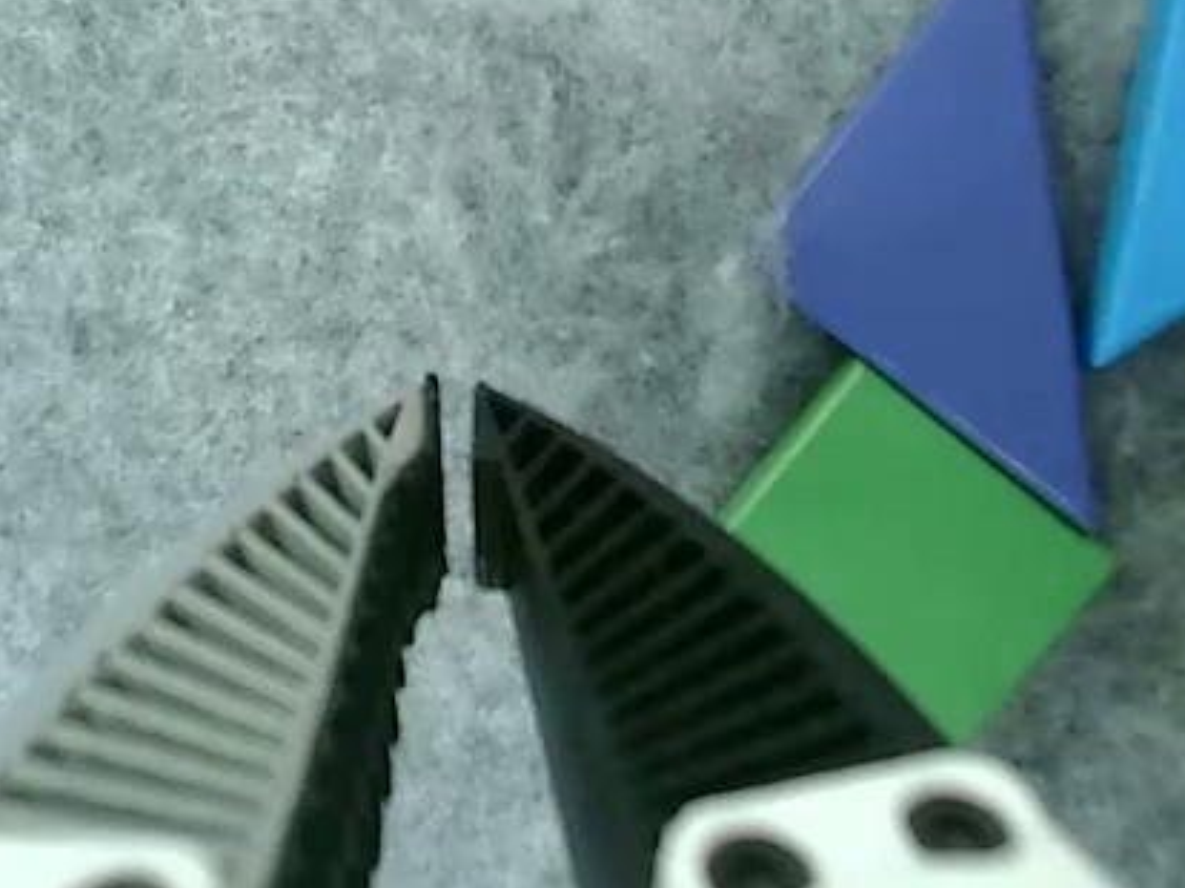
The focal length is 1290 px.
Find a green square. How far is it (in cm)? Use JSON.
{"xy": [920, 542], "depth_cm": 13.8}
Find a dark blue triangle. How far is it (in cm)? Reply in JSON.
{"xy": [948, 256], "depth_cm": 13.8}
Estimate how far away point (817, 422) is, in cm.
14.0
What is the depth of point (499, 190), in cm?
15.2
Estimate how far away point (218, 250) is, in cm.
15.5
